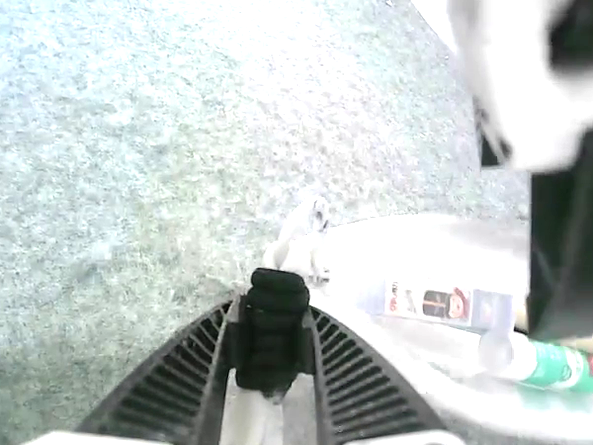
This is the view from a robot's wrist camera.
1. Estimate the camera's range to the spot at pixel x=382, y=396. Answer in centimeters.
Around 8.8 cm
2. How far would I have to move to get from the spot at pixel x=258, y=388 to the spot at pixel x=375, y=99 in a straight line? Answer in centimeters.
Around 35.6 cm
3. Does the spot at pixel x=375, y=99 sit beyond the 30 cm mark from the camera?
Yes
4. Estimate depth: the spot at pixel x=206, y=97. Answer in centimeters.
Around 33.3 cm
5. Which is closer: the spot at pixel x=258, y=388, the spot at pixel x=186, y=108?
The spot at pixel x=258, y=388
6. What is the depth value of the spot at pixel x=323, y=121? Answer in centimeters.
Around 37.3 cm
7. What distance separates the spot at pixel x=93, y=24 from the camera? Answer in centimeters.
Around 33.2 cm
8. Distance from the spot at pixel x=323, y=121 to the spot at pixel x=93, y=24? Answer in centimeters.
Around 18.8 cm
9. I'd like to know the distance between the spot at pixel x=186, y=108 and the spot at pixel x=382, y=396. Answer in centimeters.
Around 27.6 cm
